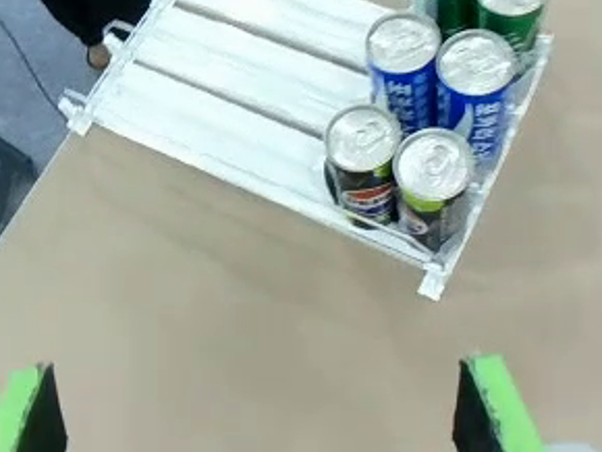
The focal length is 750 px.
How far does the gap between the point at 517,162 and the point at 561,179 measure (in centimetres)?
3.9

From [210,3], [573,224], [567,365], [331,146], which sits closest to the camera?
[331,146]

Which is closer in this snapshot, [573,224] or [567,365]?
[567,365]

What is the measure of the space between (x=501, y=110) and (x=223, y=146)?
0.252 meters

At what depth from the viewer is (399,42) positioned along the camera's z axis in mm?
498

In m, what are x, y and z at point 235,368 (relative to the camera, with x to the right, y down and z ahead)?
(-0.051, 0.113, 0.584)

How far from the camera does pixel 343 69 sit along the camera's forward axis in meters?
0.656

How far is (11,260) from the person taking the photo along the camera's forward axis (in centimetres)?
64.9

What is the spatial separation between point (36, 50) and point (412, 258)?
5.277 feet

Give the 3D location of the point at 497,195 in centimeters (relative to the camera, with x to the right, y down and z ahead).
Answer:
(16.1, -2.3, 59.8)

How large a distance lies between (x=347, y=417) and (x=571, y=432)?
17.1cm

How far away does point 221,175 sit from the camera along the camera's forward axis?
638 millimetres

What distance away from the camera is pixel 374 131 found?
497 millimetres

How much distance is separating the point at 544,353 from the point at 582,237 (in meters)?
0.099

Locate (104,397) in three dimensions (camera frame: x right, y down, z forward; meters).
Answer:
(-0.160, 0.144, 0.592)

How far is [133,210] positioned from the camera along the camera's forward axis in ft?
2.119

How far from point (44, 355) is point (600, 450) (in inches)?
18.01

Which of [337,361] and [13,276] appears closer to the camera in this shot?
[337,361]

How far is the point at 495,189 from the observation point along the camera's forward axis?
60.0 centimetres

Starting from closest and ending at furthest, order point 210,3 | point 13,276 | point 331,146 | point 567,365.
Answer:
point 331,146, point 567,365, point 13,276, point 210,3

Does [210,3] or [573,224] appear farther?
[210,3]

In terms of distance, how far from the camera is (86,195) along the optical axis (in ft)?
2.157

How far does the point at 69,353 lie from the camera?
61.0 cm
